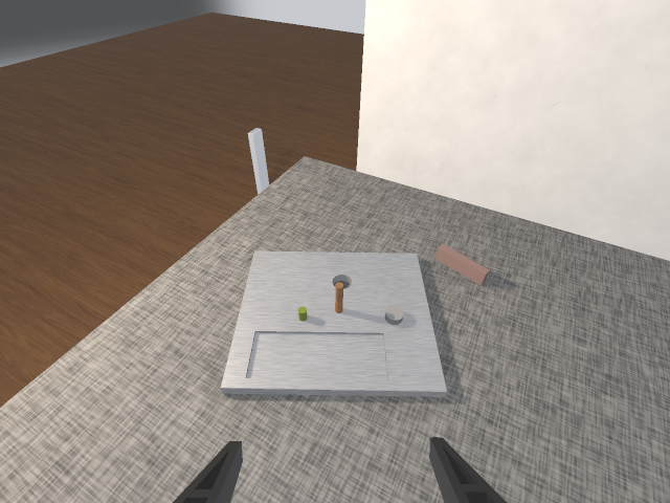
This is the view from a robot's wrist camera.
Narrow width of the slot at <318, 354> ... 4.8 cm
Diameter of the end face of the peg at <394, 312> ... 1.8 cm
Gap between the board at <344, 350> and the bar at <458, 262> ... 2.3 cm
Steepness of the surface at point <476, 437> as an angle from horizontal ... 0°
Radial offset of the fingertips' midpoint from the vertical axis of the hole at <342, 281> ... 22.2 cm
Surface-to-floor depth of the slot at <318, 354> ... 0.3 cm
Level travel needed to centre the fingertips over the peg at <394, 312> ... 18.5 cm
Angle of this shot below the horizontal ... 44°
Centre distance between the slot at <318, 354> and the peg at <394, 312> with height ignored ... 8.5 cm
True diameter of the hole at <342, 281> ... 2.1 cm
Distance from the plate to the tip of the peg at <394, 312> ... 0.8 cm
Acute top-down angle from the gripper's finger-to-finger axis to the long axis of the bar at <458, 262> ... 46°
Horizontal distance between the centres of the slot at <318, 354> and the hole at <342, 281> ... 9.2 cm
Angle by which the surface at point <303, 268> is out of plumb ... 90°
